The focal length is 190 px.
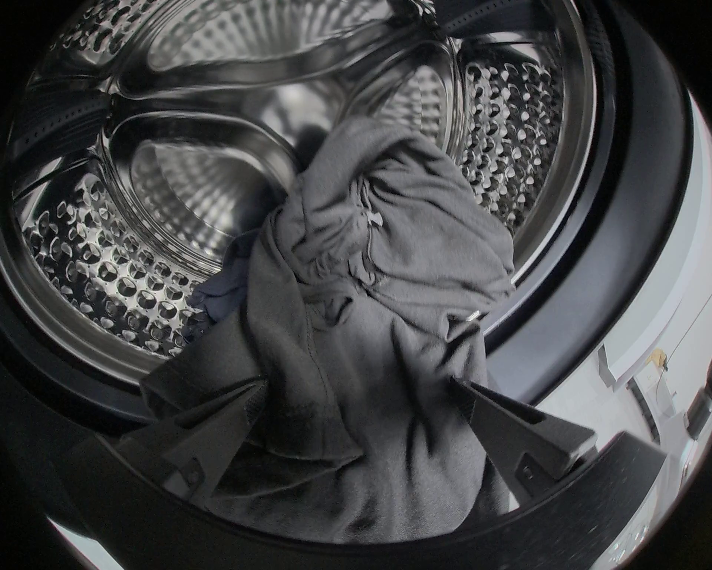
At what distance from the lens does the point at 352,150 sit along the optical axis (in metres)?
0.100

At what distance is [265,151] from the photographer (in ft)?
0.566

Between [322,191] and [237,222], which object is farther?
[237,222]

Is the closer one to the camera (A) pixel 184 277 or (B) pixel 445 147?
(A) pixel 184 277

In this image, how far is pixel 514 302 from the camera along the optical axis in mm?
115

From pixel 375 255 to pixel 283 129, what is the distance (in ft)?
0.583

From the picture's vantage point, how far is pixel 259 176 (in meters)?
0.195

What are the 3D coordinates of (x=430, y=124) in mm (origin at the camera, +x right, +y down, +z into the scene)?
(119, -255, 239)

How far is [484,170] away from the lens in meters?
0.223

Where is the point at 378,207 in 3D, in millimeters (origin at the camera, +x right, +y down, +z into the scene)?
(15, -50, 118)

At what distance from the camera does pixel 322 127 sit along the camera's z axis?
0.172 meters

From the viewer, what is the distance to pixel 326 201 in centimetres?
11.0

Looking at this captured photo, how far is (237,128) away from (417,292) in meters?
0.233

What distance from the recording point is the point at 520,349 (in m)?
0.102

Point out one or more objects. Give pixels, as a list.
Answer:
- dark grey garment (372,298)
- steel drum (185,184)

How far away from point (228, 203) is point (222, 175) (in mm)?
38

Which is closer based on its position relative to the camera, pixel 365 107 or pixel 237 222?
pixel 365 107

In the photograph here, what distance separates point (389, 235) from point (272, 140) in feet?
0.565
